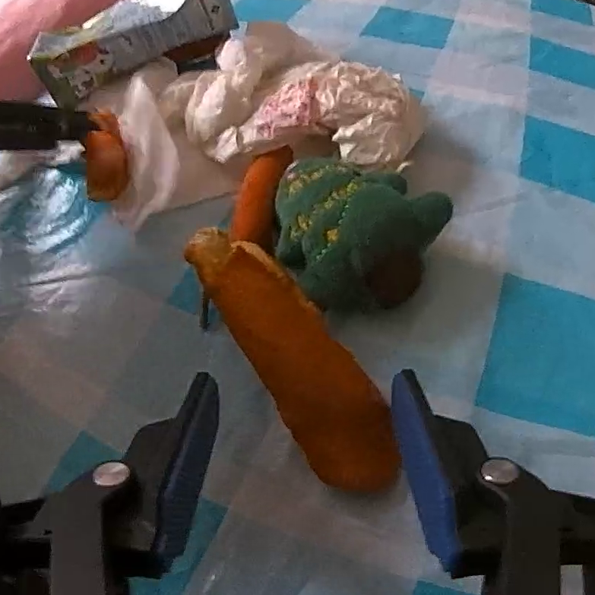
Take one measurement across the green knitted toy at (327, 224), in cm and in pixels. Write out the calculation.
Physical size ≈ 5.9 cm
Endpoints: (275, 199), (422, 270)
Apparent size = √((422 - 275)² + (270 - 199)²) = 163 px
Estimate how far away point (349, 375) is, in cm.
12.6
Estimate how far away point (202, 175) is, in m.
0.202
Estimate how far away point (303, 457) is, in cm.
12.9
